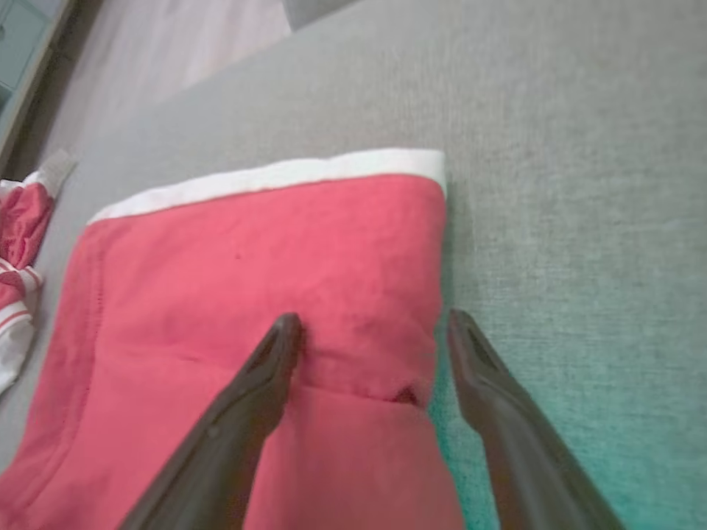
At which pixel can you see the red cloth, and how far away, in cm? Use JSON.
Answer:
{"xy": [250, 266], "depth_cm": 13.2}

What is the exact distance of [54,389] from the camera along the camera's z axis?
15.5 cm

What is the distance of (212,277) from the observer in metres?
0.14

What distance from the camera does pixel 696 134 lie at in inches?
4.30

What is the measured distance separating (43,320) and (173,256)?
0.825ft

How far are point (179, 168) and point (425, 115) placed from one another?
0.624 ft

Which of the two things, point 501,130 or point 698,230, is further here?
point 501,130

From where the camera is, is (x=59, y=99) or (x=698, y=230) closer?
(x=698, y=230)

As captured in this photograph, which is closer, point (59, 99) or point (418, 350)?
point (418, 350)

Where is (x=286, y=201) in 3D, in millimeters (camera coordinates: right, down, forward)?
(-25, -24, 141)

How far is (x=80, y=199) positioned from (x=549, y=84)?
1.336 ft

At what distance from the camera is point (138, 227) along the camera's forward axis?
0.16 meters

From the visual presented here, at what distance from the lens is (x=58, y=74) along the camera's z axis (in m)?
2.08

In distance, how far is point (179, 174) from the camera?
268 mm

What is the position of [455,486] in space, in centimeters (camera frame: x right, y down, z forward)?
(3.2, 7.0, 10.9)

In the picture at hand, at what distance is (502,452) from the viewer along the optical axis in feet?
0.22

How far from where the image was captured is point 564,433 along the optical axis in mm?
101

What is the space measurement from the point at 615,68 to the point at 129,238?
0.670 ft
